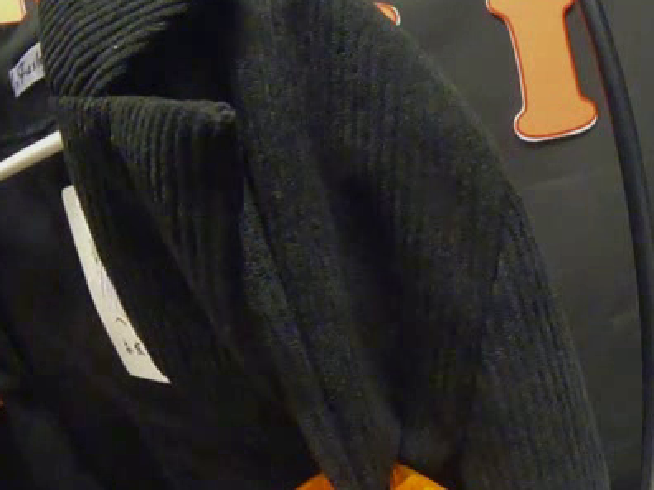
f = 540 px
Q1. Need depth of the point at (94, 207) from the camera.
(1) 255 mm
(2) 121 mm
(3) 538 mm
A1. (2) 121 mm

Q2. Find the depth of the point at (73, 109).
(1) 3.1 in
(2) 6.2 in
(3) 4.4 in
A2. (3) 4.4 in

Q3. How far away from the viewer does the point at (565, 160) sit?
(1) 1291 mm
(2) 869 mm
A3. (2) 869 mm

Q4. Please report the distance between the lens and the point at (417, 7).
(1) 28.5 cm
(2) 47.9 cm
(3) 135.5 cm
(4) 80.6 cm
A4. (4) 80.6 cm

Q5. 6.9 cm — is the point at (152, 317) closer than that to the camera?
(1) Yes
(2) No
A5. (2) No

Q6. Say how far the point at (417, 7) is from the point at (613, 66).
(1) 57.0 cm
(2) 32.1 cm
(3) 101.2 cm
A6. (1) 57.0 cm

